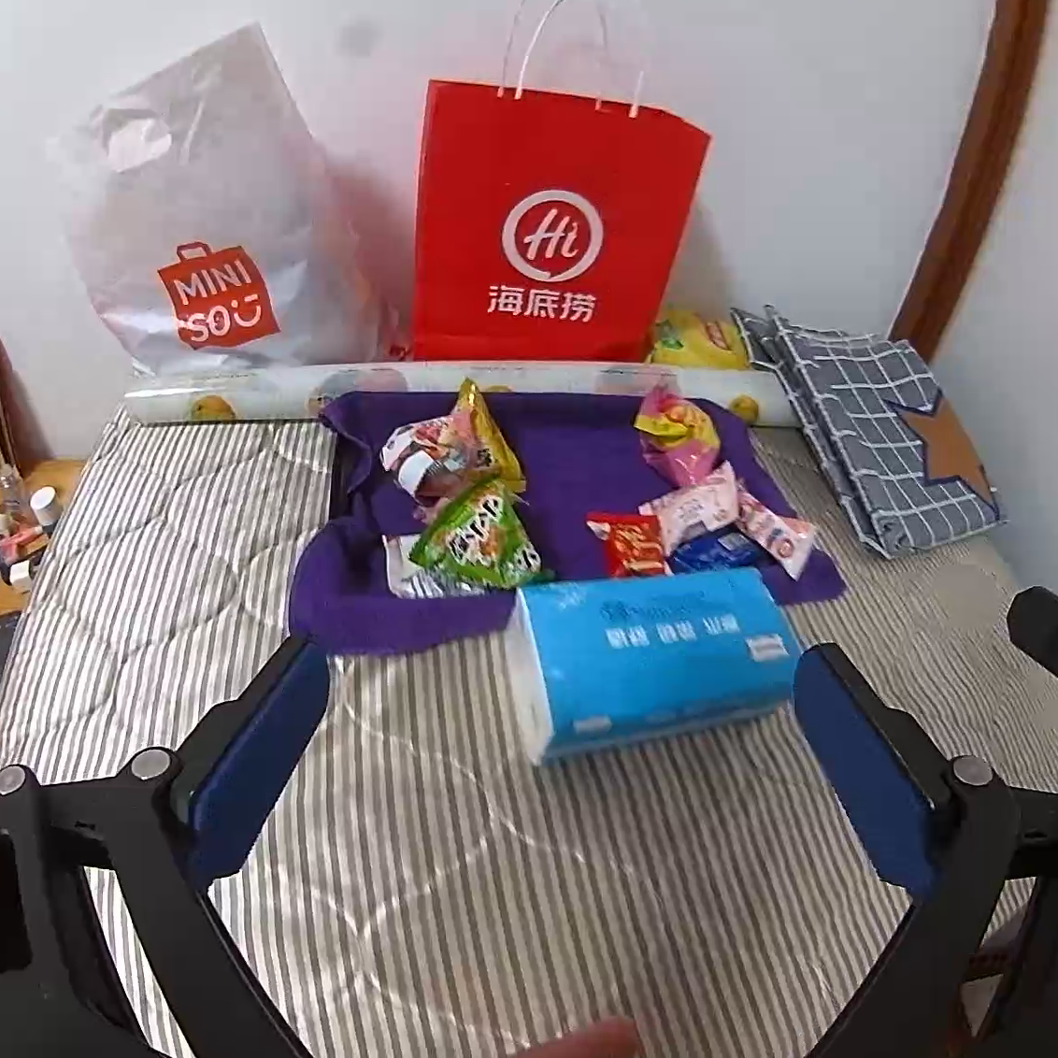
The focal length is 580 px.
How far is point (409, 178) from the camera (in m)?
0.498
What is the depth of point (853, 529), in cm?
48.8
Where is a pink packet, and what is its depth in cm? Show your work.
Location: (703, 507)
Endpoints: (660, 527), (737, 488)
Size in pixels = √((737 - 660)² + (527 - 488)²) = 86 px
True size ≈ 6.3 cm
Distance = focal length × true size / size in pixels = 580 × 6.3 / 86 = 42.5 cm
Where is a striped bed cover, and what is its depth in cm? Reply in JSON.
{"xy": [434, 894], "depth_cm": 22.1}
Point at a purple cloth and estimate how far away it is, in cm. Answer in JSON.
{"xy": [579, 451], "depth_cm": 48.6}
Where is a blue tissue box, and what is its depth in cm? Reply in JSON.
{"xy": [631, 658], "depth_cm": 28.1}
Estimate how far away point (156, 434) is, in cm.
40.8
